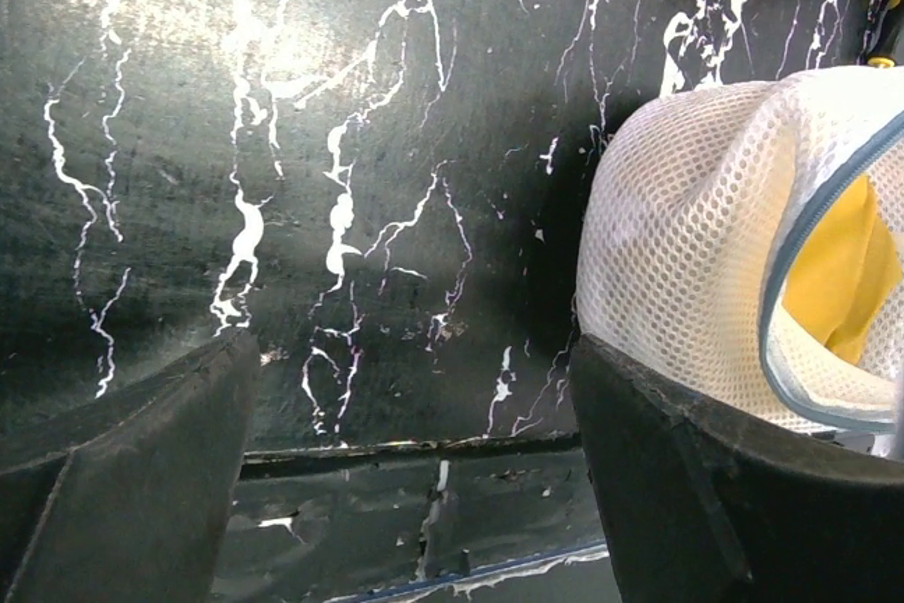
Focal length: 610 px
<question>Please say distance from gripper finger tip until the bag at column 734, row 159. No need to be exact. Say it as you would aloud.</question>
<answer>One hundred thirty millimetres.</answer>
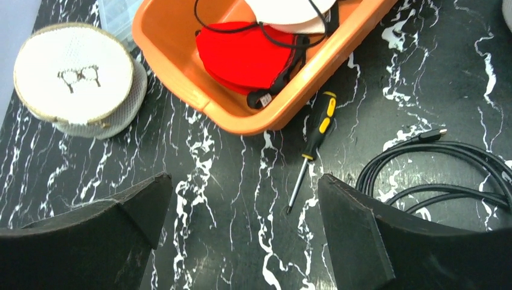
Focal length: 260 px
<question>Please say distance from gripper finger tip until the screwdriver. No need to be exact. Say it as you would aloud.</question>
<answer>One hundred ninety-eight millimetres.</answer>
